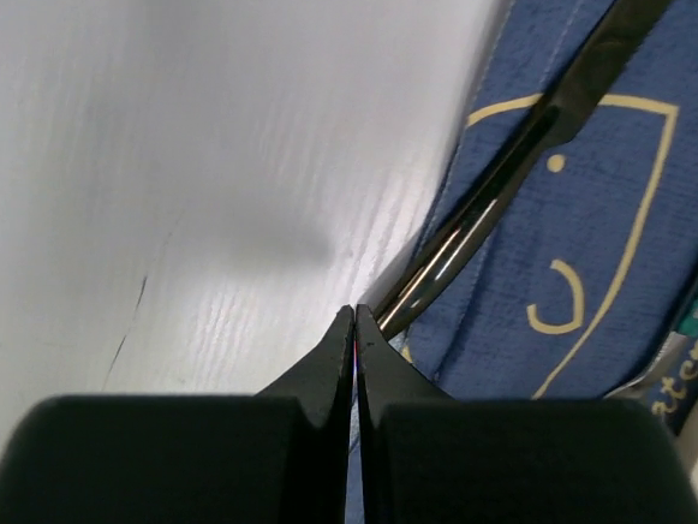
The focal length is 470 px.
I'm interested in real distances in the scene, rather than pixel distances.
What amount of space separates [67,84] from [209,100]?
3.8cm

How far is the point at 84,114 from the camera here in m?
0.135

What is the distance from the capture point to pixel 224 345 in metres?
0.173

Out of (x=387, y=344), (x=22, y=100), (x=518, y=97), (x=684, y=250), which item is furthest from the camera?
(x=684, y=250)

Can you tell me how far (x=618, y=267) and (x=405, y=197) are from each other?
96 millimetres

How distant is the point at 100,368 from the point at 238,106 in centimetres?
10.4

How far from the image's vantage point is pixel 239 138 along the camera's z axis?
0.478ft

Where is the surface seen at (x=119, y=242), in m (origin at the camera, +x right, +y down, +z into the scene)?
(-0.073, -0.006, 0.151)

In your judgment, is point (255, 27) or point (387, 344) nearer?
point (387, 344)

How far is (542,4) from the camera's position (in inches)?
5.61

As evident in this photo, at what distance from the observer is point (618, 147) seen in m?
0.167

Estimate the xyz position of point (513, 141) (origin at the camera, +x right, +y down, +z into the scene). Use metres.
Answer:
(0.056, -0.041, 0.159)

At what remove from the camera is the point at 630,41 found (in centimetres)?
15.3

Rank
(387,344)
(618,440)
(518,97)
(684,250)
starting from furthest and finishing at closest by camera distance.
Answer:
1. (684,250)
2. (518,97)
3. (387,344)
4. (618,440)

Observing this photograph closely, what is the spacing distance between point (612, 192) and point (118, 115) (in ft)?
0.562

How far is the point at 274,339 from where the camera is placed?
0.176 m

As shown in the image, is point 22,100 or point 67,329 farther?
point 67,329

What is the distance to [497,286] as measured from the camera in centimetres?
17.9

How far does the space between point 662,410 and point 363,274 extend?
0.576ft

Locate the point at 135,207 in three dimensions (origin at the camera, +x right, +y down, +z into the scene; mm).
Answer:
(-67, -17, 148)

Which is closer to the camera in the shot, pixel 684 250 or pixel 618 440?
pixel 618 440

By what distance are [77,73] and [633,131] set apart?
0.183 metres

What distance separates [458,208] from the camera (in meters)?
0.165
